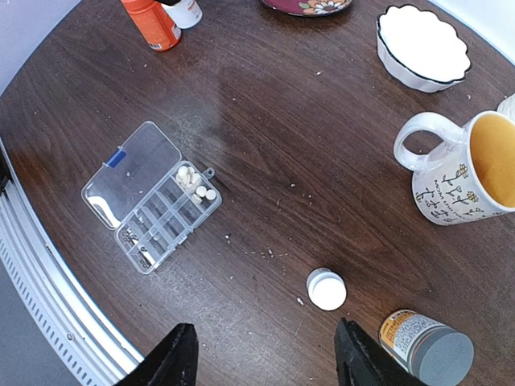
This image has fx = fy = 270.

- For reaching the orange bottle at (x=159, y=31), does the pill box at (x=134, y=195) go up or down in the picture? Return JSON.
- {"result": "up"}
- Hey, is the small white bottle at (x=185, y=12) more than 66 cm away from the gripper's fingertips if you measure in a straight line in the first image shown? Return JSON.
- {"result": false}
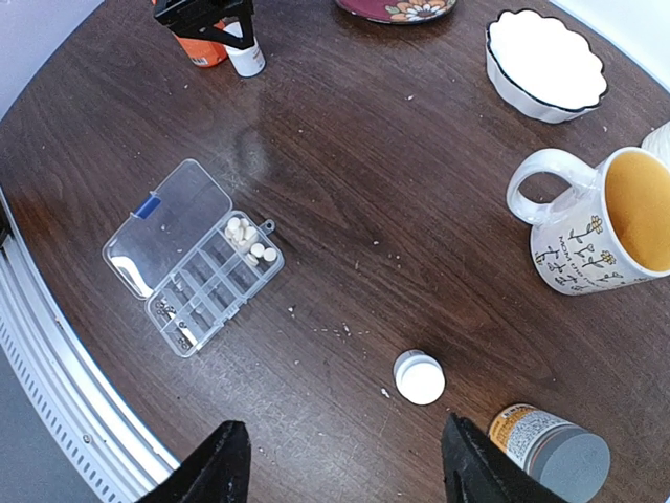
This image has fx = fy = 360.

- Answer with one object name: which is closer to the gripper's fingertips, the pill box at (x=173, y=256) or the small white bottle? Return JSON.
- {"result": "pill box"}
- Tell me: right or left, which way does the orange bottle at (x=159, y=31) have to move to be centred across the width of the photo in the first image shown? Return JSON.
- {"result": "right"}
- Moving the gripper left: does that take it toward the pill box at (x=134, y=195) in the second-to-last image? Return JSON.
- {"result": true}
